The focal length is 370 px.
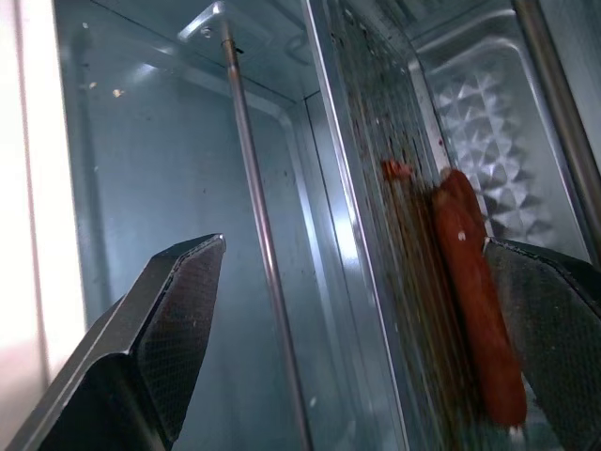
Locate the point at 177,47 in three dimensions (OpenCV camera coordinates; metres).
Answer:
(-0.063, -0.094, 0.195)

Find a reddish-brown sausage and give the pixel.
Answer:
(474, 290)

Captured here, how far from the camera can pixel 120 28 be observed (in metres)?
0.172

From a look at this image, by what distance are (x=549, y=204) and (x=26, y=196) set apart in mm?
253

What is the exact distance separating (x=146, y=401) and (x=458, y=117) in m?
0.239

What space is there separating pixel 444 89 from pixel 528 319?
7.80 inches

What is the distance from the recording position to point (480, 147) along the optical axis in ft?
0.755

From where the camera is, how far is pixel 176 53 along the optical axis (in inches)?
7.81

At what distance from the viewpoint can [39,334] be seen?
0.117 m

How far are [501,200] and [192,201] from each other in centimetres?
18.6

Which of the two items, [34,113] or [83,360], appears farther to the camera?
[34,113]

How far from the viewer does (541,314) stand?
0.250 ft

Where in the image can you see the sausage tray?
(403, 310)

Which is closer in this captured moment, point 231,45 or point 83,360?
point 83,360

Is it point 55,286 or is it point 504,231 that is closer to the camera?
point 55,286

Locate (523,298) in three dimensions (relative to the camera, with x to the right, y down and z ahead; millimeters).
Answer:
(51, 16, 83)

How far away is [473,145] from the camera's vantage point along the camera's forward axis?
0.232m

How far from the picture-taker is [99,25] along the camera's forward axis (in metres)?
0.165

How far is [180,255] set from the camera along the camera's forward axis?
0.260ft
